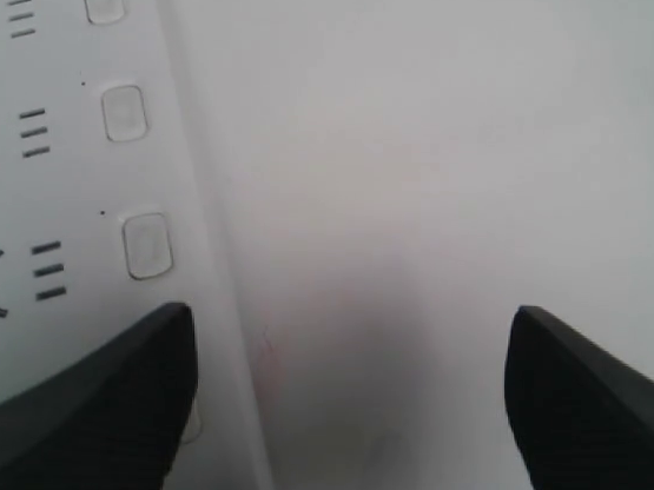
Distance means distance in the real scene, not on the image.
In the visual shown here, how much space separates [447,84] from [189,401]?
138mm

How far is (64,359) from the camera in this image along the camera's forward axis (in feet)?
0.475

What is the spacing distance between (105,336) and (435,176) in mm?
110

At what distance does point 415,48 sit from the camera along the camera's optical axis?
20.4cm

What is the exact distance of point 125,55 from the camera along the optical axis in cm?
17.2

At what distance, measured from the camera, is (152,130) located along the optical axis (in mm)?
165

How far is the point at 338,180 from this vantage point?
0.192 meters

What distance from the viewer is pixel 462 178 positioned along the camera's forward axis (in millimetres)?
191

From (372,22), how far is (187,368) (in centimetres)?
14.5

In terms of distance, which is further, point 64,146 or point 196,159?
point 196,159

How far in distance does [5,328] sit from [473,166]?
0.468ft

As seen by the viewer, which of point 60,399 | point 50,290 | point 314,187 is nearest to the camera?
point 60,399

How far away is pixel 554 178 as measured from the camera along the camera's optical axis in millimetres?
189

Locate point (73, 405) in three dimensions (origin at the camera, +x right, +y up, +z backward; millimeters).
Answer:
(-33, -21, -78)

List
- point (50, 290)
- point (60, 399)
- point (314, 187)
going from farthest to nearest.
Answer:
1. point (314, 187)
2. point (50, 290)
3. point (60, 399)

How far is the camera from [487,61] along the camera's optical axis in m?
0.202

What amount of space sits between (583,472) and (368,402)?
8.9cm

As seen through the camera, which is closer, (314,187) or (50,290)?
(50,290)

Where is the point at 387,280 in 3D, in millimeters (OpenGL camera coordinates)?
(19, -11, -182)

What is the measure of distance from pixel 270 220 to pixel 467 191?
65 mm

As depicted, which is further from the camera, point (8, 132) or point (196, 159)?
point (196, 159)

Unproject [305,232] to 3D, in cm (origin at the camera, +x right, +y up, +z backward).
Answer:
(-0.7, 0.4, -18.7)

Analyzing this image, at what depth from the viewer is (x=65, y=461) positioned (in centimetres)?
7.1
